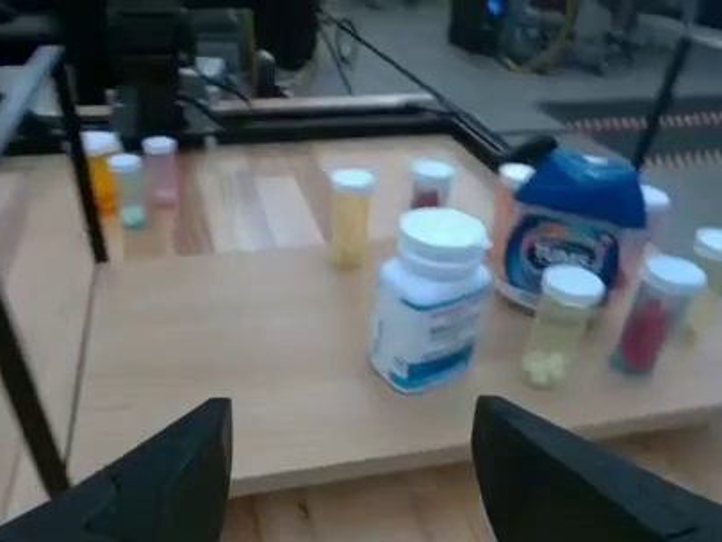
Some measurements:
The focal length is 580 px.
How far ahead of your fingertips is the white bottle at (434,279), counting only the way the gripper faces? Looks like 0.155 meters.
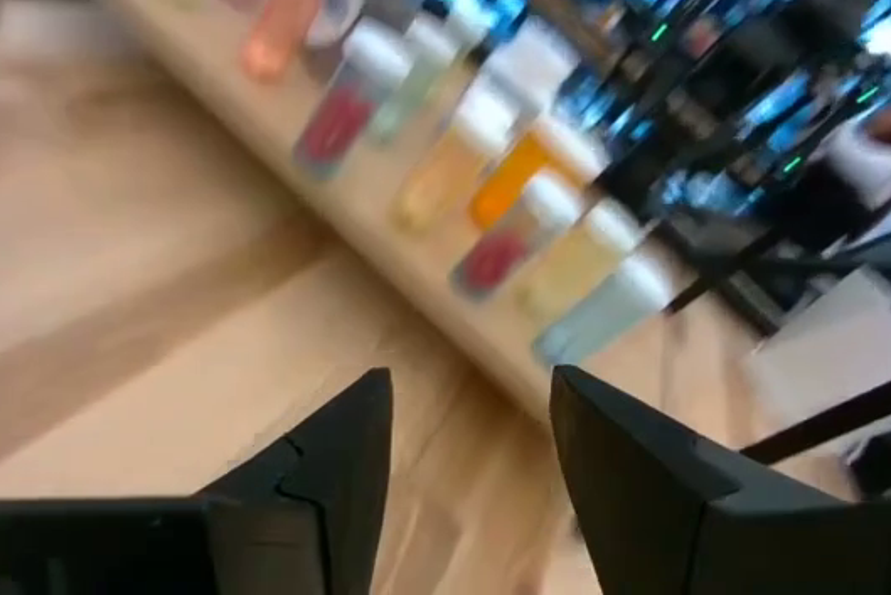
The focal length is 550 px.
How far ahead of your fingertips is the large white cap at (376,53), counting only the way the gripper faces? Looks like 0.143 meters.
